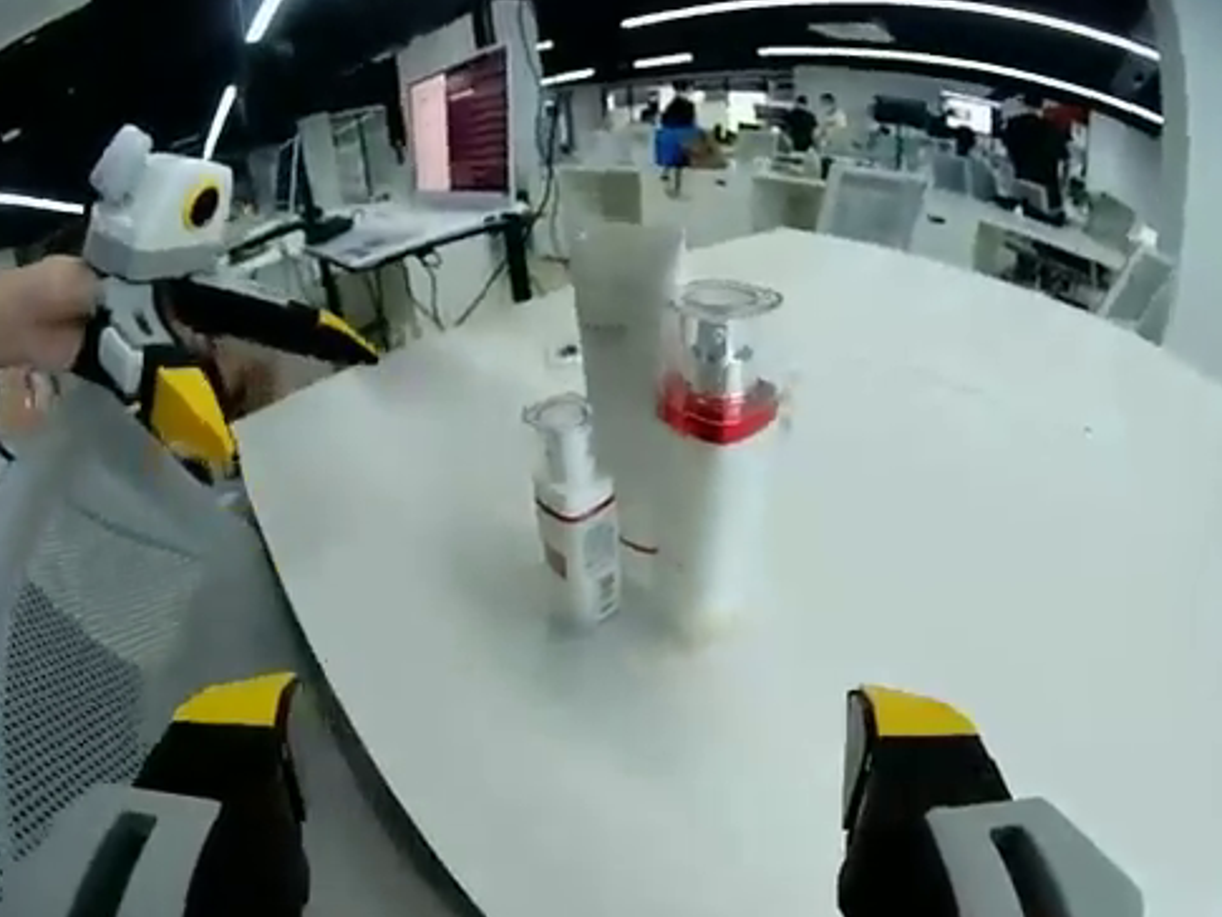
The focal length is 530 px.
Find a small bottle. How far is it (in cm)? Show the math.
Position in the image: (573, 495)
Edges: (536, 515), (614, 504)
Size in pixels = √((614 - 536)² + (515 - 504)²) = 79 px
Physical size ≈ 3.3 cm
Depth = focal length × physical size / size in pixels = 530 × 3.3 / 79 = 22.1 cm
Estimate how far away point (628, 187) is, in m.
3.219
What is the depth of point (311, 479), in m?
0.414
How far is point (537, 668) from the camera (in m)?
0.247
